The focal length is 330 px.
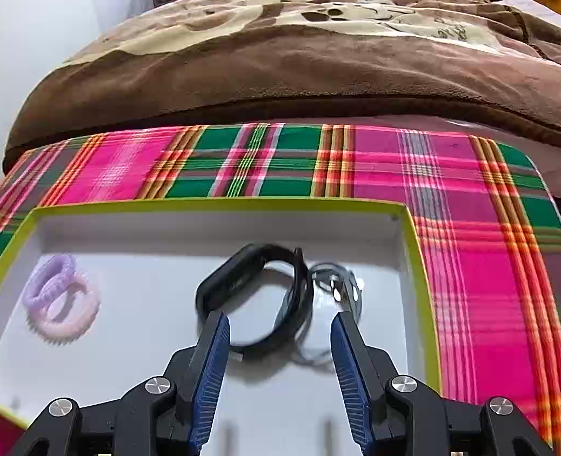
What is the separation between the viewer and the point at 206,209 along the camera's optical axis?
7.94 inches

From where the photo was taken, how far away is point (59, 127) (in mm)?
616

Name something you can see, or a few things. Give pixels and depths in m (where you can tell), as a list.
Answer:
- black band [259,292]
- shallow white tray [423,308]: 0.142 m
- thin grey cord [334,281]
- plaid cloth [496,265]: 0.182 m

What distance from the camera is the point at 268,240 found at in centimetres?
20.6

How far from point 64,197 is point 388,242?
0.292 metres

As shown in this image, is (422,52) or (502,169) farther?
(422,52)

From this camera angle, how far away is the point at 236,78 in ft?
1.901

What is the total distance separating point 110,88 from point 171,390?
0.708 m

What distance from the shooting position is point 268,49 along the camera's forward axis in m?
0.622

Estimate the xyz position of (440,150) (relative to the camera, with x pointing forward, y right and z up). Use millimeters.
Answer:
(263, 140, 69)

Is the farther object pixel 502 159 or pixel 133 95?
pixel 133 95

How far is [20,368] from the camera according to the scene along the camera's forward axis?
157 millimetres

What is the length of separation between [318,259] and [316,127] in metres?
0.153

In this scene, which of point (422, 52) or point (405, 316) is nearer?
point (405, 316)

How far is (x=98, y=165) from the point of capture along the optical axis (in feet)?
0.991

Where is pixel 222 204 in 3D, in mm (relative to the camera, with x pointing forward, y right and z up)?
(199, -35, 14)

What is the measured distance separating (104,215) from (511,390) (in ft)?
0.913

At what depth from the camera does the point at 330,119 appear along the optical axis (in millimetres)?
551
